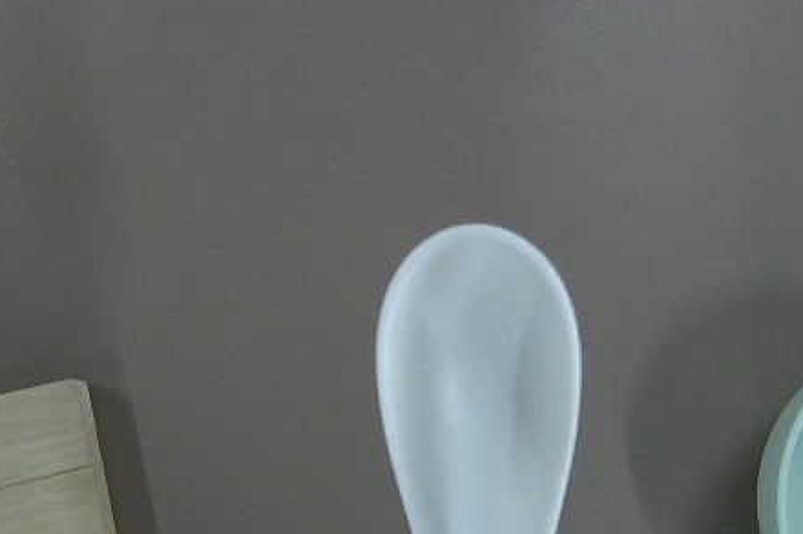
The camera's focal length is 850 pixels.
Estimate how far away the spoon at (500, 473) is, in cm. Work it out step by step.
Actual span ≈ 3.4 cm
Opposite edges: (395, 473), (568, 473)
Apparent span = 568 - 395 = 173 px
Depth = focal length * actual span / apparent span = 850 * 3.4 / 173 = 16.7 cm
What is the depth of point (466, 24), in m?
0.371
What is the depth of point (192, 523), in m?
0.328
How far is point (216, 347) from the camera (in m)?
0.339
